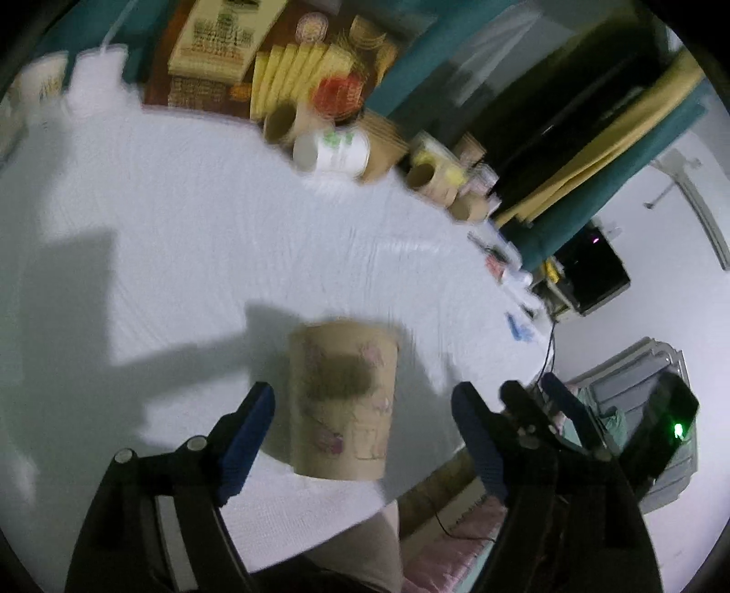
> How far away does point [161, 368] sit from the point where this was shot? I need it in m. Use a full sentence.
The depth of point [161, 368] is 0.14 metres.
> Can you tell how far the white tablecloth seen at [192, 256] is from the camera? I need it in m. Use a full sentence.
The scene depth at the white tablecloth seen at [192, 256] is 0.19 metres.
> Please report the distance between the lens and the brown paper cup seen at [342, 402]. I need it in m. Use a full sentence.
The brown paper cup seen at [342, 402] has a depth from the camera of 0.14 metres.
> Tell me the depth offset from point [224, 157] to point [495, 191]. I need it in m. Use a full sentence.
From the viewpoint, point [495, 191] is farther than point [224, 157] by approximately 0.79 metres.
